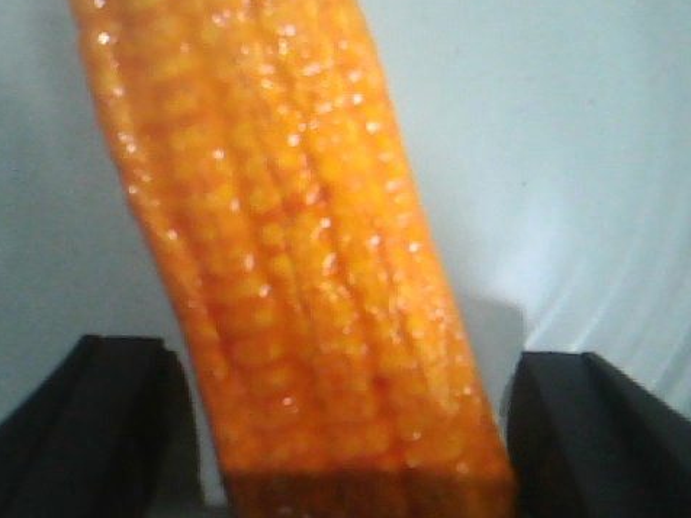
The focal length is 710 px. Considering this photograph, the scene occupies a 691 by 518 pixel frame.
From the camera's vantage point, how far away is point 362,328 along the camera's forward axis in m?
0.093

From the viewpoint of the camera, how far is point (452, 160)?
132mm

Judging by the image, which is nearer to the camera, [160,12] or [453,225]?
[160,12]

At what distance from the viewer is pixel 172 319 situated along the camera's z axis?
4.96 inches

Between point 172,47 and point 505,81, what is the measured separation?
6.7cm

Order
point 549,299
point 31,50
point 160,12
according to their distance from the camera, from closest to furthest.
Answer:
1. point 160,12
2. point 31,50
3. point 549,299

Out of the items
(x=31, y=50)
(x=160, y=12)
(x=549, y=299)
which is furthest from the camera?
(x=549, y=299)

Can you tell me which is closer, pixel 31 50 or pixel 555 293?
pixel 31 50

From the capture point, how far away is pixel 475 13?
5.11 inches

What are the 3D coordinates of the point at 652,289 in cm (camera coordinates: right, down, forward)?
(5.9, 0.6, 13.8)

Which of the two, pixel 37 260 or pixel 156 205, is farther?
pixel 37 260

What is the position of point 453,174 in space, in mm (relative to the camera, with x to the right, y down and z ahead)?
(20, -16, 133)

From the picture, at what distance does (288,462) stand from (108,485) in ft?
0.072

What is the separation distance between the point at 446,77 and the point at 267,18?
0.050 metres

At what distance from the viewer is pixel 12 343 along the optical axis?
0.399ft

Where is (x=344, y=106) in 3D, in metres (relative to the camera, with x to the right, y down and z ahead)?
(0.000, -0.020, 0.093)

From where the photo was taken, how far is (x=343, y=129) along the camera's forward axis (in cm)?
9.3

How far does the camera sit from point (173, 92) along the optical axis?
0.294ft

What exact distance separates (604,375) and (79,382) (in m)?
0.071

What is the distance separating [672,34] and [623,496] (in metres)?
0.092

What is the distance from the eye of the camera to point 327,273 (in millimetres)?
92

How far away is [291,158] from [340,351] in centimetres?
2.6

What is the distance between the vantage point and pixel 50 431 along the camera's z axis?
8.7 cm
